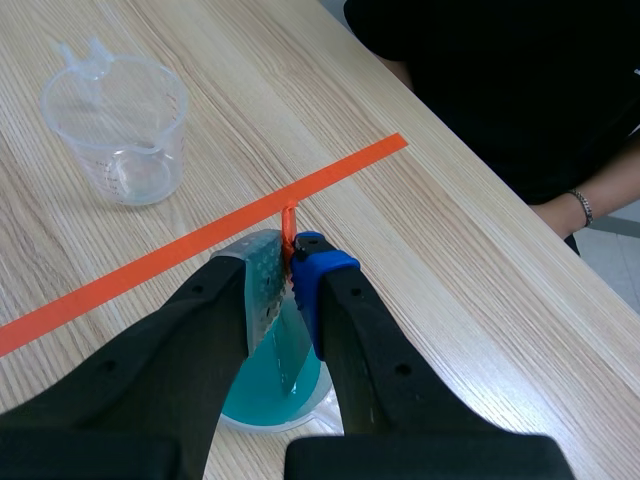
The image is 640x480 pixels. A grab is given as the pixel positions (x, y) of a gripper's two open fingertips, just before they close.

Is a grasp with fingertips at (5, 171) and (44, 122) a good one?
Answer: No

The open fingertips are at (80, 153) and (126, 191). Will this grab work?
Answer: No

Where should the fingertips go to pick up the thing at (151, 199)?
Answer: [[149, 146], [203, 163]]

